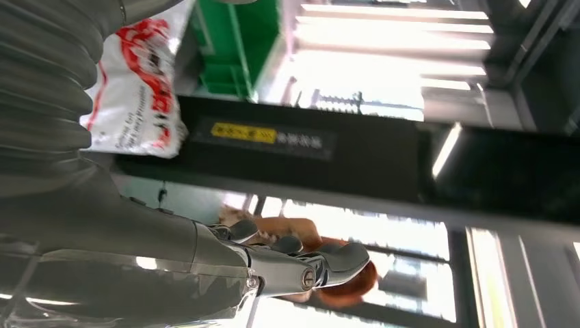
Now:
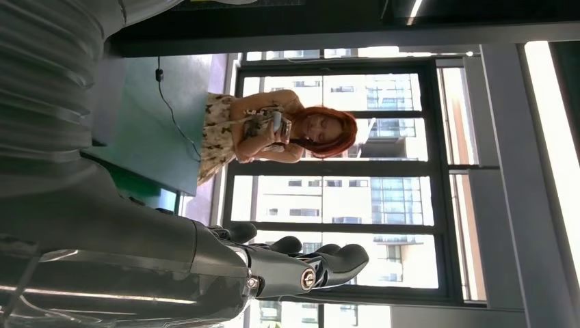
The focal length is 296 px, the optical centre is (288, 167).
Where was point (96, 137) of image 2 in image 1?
hidden
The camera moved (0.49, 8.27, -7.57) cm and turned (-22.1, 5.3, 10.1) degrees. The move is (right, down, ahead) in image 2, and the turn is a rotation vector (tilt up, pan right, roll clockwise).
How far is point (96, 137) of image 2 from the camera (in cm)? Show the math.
In image 1: hidden, so can't triangulate
Depth by eye ≈ 44.9 cm
